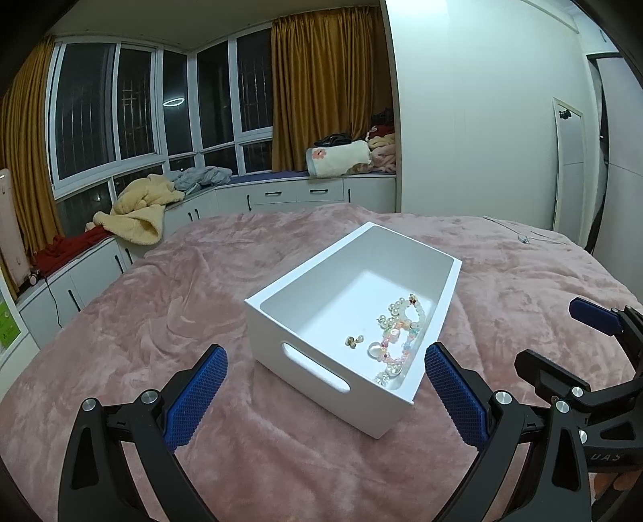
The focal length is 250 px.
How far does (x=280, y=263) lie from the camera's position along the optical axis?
54.4 cm

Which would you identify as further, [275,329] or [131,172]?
[131,172]

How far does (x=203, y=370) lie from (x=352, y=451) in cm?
21.0

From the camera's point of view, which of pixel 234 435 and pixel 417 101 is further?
pixel 417 101

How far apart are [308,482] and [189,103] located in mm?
3113

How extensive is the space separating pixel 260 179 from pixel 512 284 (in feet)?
6.24

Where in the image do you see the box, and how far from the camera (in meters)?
[317, 377], 0.228 meters

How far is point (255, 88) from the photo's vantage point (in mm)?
1888

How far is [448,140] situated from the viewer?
3.601ft

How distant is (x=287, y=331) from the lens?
8.70 inches

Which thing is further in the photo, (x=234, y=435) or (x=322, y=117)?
(x=322, y=117)

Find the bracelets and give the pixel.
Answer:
(398, 335)

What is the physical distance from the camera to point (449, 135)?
107.9 cm

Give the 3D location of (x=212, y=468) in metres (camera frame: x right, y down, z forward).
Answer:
(-0.116, 0.199, 0.180)

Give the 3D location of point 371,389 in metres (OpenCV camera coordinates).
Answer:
(0.040, 0.093, 0.188)

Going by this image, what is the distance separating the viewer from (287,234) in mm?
693

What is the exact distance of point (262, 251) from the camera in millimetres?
656

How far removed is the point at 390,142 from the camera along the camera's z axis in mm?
1503

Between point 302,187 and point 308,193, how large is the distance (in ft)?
0.21
